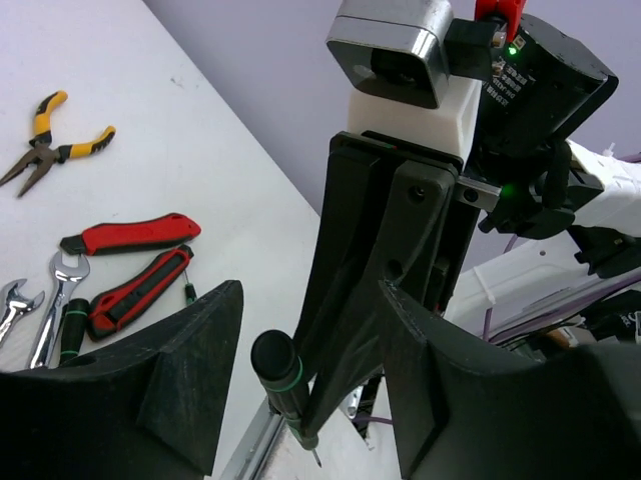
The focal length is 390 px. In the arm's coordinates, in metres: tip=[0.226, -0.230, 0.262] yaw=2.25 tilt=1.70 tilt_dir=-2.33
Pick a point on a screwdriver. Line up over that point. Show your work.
Screwdriver: pixel (276, 364)
Going straight down, the gripper lands at: (43, 473)
Error right in the image ≈ -0.003 m
Error up in the image ≈ -0.029 m (measured in the arm's xy plane; from this camera angle, the point appears above the landing spot)
Image right, in the arm's axes = (cos(yaw), sin(yaw)) = (cos(2.25), sin(2.25)) = (-0.628, 0.778)
Image up, in the arm's axes = (-sin(yaw), cos(yaw)) = (-0.778, -0.628)
Move = error right × image right + error up × image up = -0.003 × (-0.628, 0.778) + (-0.029) × (-0.778, -0.628) = (0.024, 0.016) m
Target = tip + move = (0.226, -0.230) + (0.024, 0.016) = (0.250, -0.214) m
Distance to move = √(0.024² + 0.016²) = 0.029 m
Lined up before the move (within 0.02 m)? 0.029 ≥ 0.02, so no
